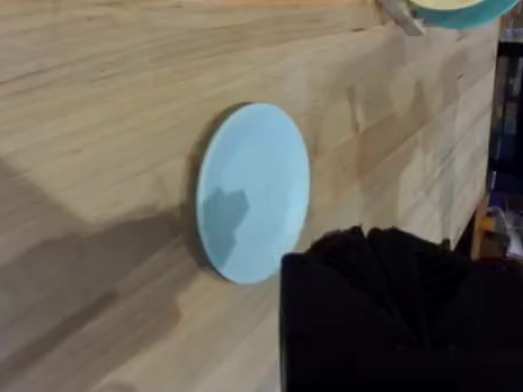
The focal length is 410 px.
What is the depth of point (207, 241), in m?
0.229
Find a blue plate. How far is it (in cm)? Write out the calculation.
Location: (254, 180)
Edge pixels: (253, 104), (253, 282)
Size in pixels = 282 − 104 = 178 px
True size ≈ 11.3 cm
Depth = focal length × true size / size in pixels = 410 × 11.3 / 178 = 26.0 cm
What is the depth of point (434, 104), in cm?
58.5
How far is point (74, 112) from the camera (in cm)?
16.7
